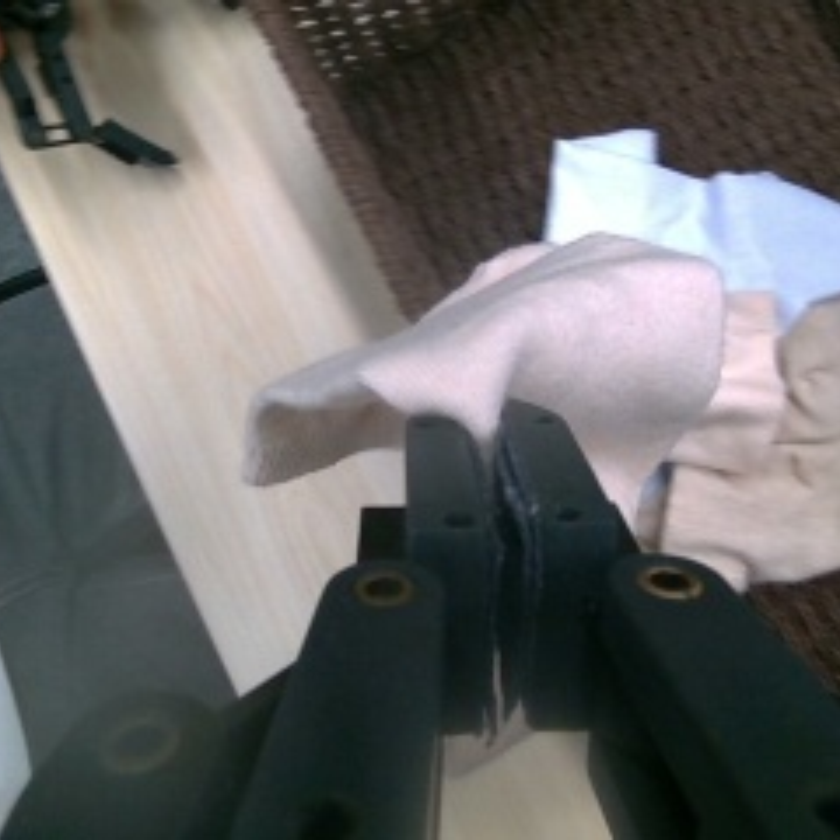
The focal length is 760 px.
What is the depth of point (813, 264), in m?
0.34
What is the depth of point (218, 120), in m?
0.41
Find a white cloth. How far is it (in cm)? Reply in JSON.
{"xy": [796, 246], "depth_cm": 34.1}
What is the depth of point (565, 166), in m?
0.37
